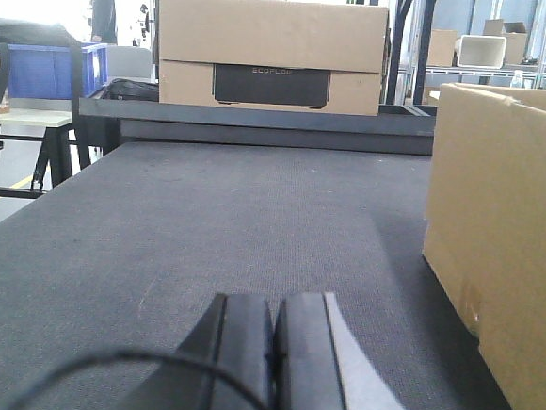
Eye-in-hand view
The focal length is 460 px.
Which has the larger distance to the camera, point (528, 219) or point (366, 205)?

point (366, 205)

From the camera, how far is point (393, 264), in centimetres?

51.6 cm

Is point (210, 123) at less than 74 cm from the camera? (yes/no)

no

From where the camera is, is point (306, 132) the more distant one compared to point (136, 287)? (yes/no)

yes

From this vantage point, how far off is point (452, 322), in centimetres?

41.6 cm

